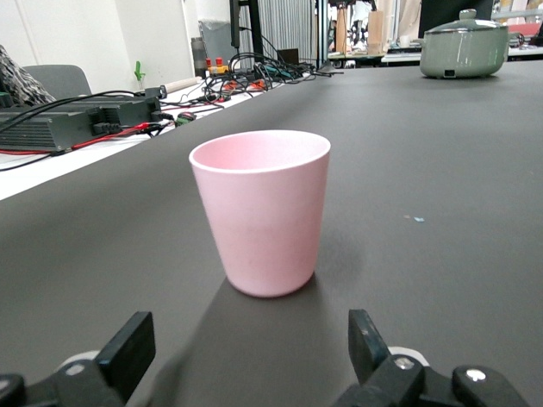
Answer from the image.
(1) Camera-to-spot at <28, 235> range? Give it in centimeters.
Solution: 28.7 cm.
(2) What's the camera's distance to the spot at <252, 213>? Give it in centimeters.
Solution: 15.8 cm.
(3) Order the spot at <137, 230> and the spot at <302, 369> by distance to the camera: which is closest?
Solution: The spot at <302, 369>.
(4) Between the spot at <440, 135> and the spot at <252, 213>, how far is it? Give it in centimeters.
Solution: 41.6 cm.
(5) Which lies at a shorter distance from the camera: the spot at <440, 135> or the spot at <277, 249>?
Solution: The spot at <277, 249>.
(6) Compute the depth of the spot at <72, 34> in camera coordinates. Give it in centimeters.
Solution: 223.8 cm.
(7) Length of the straight line joining the spot at <137, 230> and the spot at <302, 369>? Give it in centimeters.
Solution: 19.1 cm.
(8) What distance is there between the spot at <28, 235> and the spot at <277, 249>? Give it in centimeters.
Solution: 24.2 cm.
